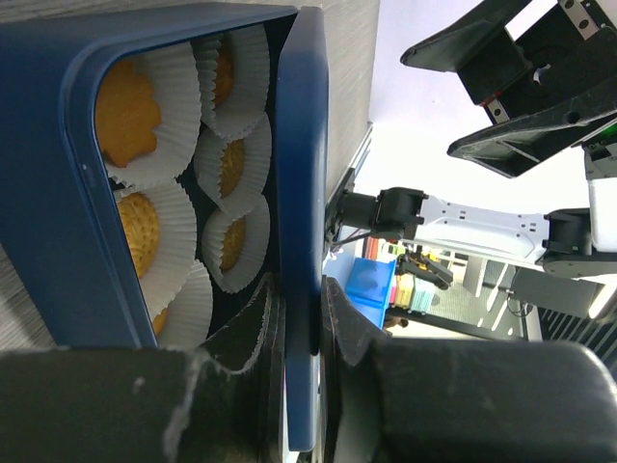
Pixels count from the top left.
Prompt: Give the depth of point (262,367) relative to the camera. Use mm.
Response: 67

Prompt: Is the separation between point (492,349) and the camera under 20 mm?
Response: no

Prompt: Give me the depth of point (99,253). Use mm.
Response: 128

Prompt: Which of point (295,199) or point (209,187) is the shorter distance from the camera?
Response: point (295,199)

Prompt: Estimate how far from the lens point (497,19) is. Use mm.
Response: 288

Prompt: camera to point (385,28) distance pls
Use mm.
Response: 761

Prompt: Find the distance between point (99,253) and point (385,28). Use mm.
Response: 793

